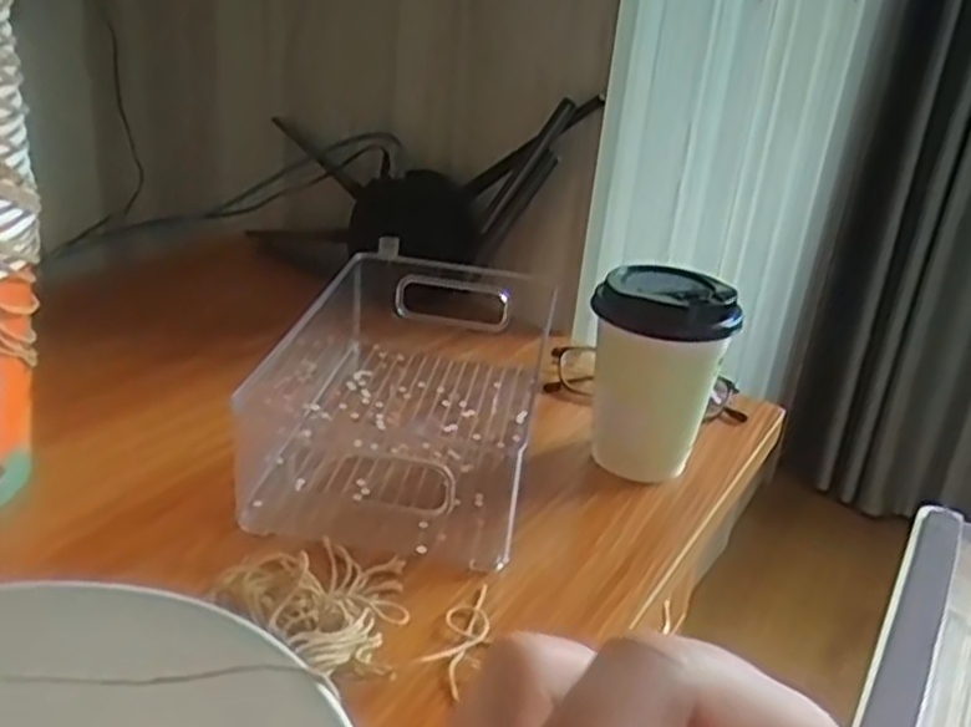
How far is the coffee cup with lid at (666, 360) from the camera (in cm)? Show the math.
Endpoints: (663, 264), (663, 482)
Physical size ≈ 13.4 cm
Size in pixels = 482 - 264 = 218 px
Focal length ≈ 910 px
Depth = focal length * physical size / size in pixels = 910 * 13.4 / 218 = 55.9 cm
